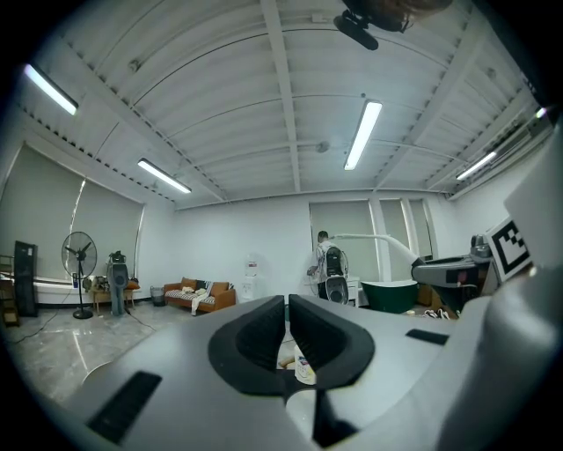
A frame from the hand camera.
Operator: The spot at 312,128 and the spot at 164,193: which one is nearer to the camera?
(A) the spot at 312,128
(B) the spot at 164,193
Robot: (A) the spot at 312,128
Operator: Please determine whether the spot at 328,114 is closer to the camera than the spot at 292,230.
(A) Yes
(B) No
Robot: (A) Yes
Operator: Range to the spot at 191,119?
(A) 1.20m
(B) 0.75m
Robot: (A) 1.20m
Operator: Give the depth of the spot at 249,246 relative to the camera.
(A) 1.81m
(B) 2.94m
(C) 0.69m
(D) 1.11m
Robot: (B) 2.94m
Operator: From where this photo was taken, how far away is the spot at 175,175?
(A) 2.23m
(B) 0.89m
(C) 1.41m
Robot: (A) 2.23m
